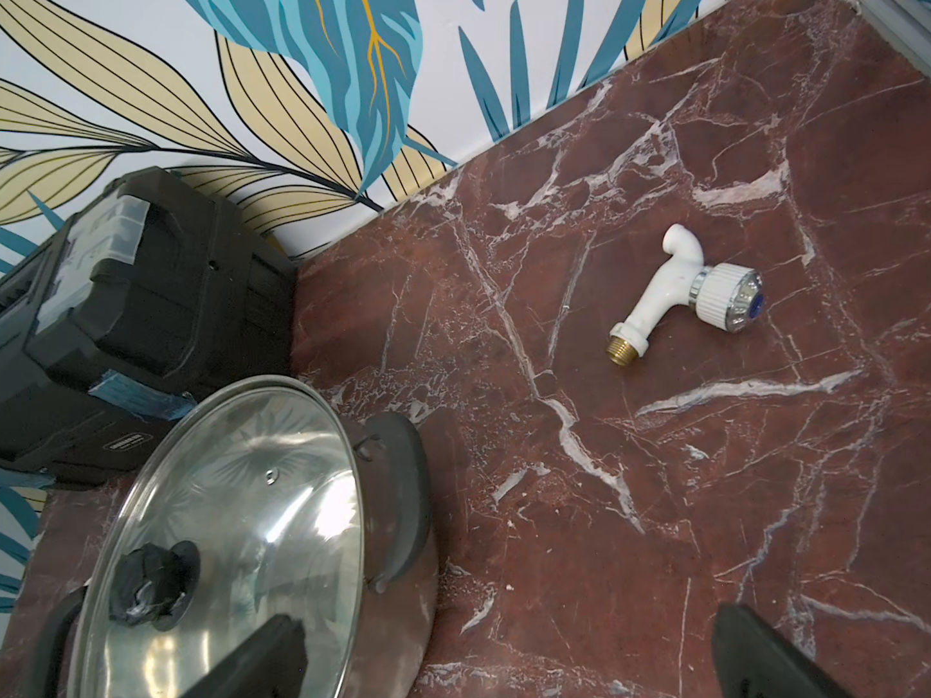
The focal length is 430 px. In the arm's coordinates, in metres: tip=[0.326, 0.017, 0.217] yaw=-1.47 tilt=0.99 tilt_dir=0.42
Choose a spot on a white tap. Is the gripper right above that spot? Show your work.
White tap: pixel (723, 290)
Where the gripper would land: (653, 615)
Offset right in the picture ≈ 0.074 m
Offset up in the picture ≈ 0.170 m
Picture right, in the arm's axes = (cos(yaw), sin(yaw)) = (cos(-1.47), sin(-1.47)) = (0.101, -0.995)
Picture up, in the arm's axes = (-sin(yaw), cos(yaw)) = (0.995, 0.101)
Move = offset right · picture right + offset up · picture up = 0.074 · (0.101, -0.995) + 0.170 · (0.995, 0.101) = (0.177, -0.056) m
New position = tip + move = (0.326, 0.017) + (0.177, -0.056) = (0.503, -0.039) m
Distance to move = √(0.177² + (-0.056)²) = 0.186 m
Lined up (within 0.02 m)? 0.186 ≥ 0.02, so no
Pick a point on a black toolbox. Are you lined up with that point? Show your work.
Black toolbox: pixel (144, 309)
Where the gripper would land: (653, 615)
Offset right in the picture ≈ -0.358 m
Offset up in the picture ≈ 0.210 m
Picture right, in the arm's axes = (cos(yaw), sin(yaw)) = (cos(-1.47), sin(-1.47)) = (0.101, -0.995)
Picture up, in the arm's axes = (-sin(yaw), cos(yaw)) = (0.995, 0.101)
Move = offset right · picture right + offset up · picture up = -0.358 · (0.101, -0.995) + 0.210 · (0.995, 0.101) = (0.173, 0.377) m
New position = tip + move = (0.326, 0.017) + (0.173, 0.377) = (0.499, 0.394) m
Distance to move = √(0.173² + 0.377²) = 0.415 m
Lined up (within 0.02 m)? 0.415 ≥ 0.02, so no
